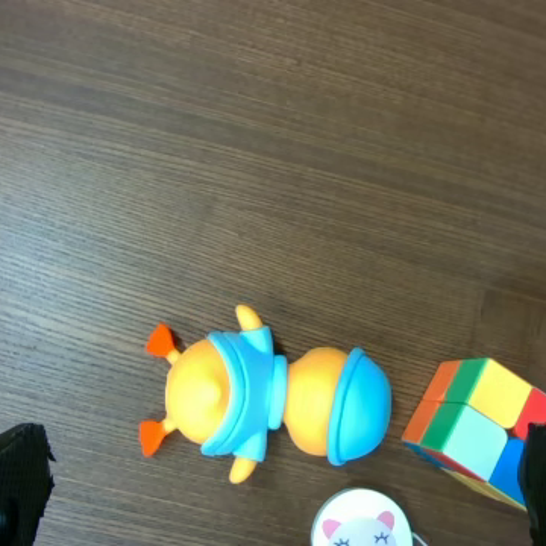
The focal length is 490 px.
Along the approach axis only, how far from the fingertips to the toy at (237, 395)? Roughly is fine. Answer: Around 0.09 m
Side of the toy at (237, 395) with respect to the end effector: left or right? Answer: Left
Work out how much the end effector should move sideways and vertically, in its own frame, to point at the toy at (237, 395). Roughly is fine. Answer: 0.02 m left / 0.07 m down
